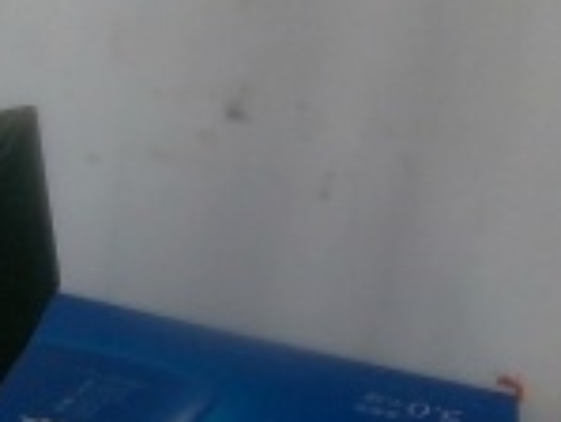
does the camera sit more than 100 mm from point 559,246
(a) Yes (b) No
(a) Yes
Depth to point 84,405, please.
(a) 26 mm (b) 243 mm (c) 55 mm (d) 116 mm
(b) 243 mm
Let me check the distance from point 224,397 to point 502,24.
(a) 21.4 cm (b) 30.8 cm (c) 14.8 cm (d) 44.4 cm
(c) 14.8 cm
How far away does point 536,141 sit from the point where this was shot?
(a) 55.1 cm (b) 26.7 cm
(b) 26.7 cm
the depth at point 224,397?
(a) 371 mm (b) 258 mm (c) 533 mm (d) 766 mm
(b) 258 mm
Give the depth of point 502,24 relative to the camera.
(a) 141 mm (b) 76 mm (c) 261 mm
(c) 261 mm
